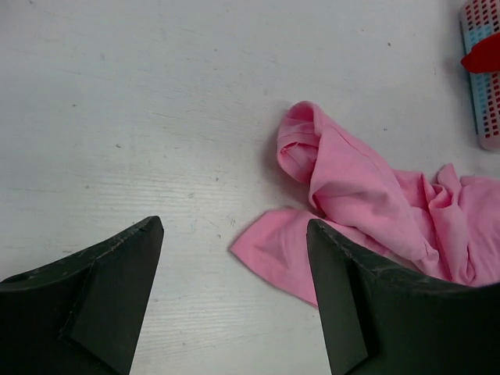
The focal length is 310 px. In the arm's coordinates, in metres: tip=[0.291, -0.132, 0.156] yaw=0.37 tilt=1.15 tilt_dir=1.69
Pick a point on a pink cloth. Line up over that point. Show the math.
Pink cloth: at (440, 226)
Going straight down, the gripper lands at: (163, 237)
Gap right in the picture ≈ 0.354 m
Gap up in the picture ≈ 0.020 m
Picture right, in the arm's axes = (cos(yaw), sin(yaw)) = (cos(0.37), sin(0.37)) = (0.932, 0.362)
Picture up, in the arm's axes = (-sin(yaw), cos(yaw)) = (-0.362, 0.932)
Move = gap right × picture right + gap up × picture up = 0.354 × (0.932, 0.362) + 0.020 × (-0.362, 0.932) = (0.323, 0.147) m
New position = tip + move = (0.291, -0.132) + (0.323, 0.147) = (0.614, 0.015) m
Length of the move = √(0.323² + 0.147²) = 0.355 m
Lined up before moving (within 0.02 m)? 0.355 ≥ 0.02, so no
